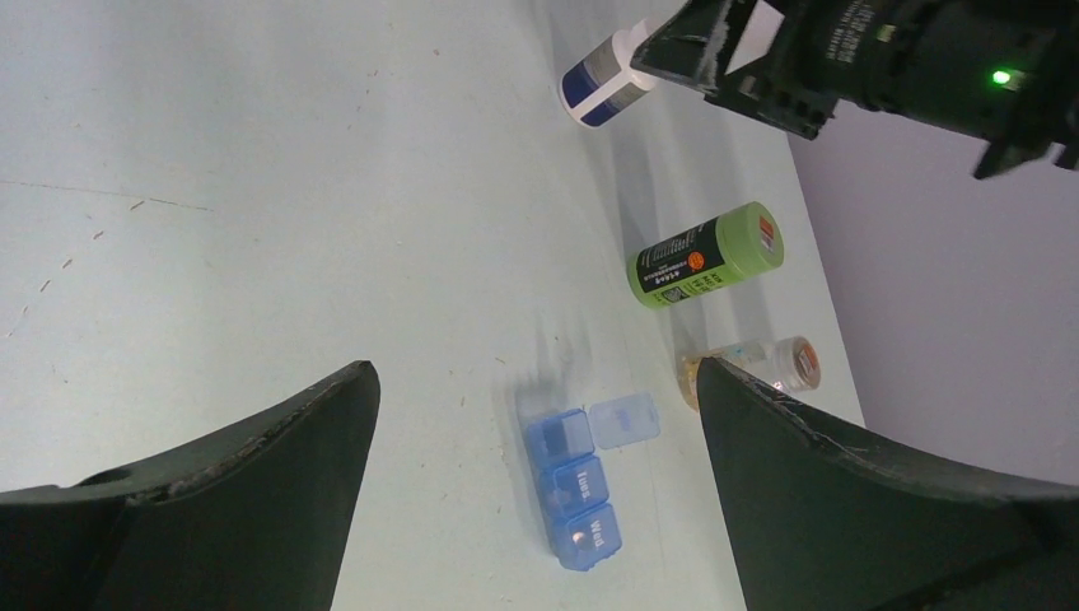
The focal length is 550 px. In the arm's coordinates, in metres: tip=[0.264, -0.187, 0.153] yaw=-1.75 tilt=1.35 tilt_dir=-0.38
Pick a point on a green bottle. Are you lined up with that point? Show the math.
Green bottle: pixel (728, 248)
Spot straight below the gripper: (334, 443)
Error right in the image: about 0.217 m
Error up in the image: about 0.140 m
Image right, in the arm's axes = (cos(yaw), sin(yaw)) = (cos(-1.75), sin(-1.75)) = (-0.178, -0.984)
Image up, in the arm's axes = (-sin(yaw), cos(yaw)) = (0.984, -0.178)
Move = error right * image right + error up * image up = 0.217 * (-0.178, -0.984) + 0.140 * (0.984, -0.178) = (0.099, -0.238) m
New position = tip + move = (0.264, -0.187) + (0.099, -0.238) = (0.363, -0.425) m
Length of the move = sqrt(0.099^2 + (-0.238)^2) = 0.258 m
Lined up (within 0.02 m)? 0.258 >= 0.02, so no
